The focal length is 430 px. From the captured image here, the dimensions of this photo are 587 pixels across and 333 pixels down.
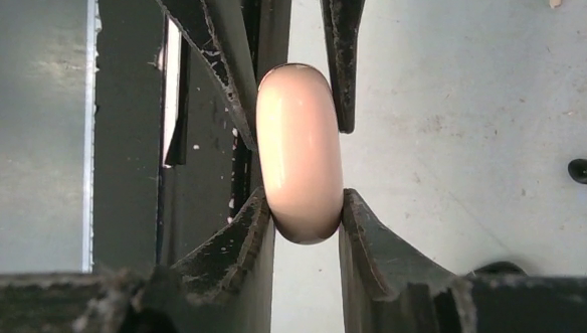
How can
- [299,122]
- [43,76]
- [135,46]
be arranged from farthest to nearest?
[43,76], [135,46], [299,122]

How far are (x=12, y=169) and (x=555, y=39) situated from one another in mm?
426

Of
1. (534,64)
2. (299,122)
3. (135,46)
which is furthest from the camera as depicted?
(135,46)

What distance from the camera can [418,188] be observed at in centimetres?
29.6

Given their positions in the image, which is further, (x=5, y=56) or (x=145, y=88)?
(x=5, y=56)

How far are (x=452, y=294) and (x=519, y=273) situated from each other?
0.28m

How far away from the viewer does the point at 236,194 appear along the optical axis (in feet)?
1.08

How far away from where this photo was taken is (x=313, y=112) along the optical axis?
0.11 m

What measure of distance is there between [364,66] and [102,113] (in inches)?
8.13

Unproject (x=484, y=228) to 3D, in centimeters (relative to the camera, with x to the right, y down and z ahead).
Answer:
(12.9, 4.2, 28.8)

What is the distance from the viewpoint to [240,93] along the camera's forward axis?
0.438 ft

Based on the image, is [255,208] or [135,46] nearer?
[255,208]

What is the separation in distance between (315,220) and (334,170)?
0.01 m

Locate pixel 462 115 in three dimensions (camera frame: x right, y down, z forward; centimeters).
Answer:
(11.3, -3.4, 28.2)

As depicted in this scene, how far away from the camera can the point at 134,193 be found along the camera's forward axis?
1.131 ft

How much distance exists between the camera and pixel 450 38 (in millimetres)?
277

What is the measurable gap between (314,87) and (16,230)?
1.204 ft

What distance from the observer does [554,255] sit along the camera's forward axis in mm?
280

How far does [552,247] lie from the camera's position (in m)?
0.28

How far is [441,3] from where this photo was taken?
275mm

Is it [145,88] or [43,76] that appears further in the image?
[43,76]

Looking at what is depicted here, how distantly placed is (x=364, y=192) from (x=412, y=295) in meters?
0.27

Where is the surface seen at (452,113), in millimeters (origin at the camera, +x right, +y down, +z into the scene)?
(106, -36, 283)
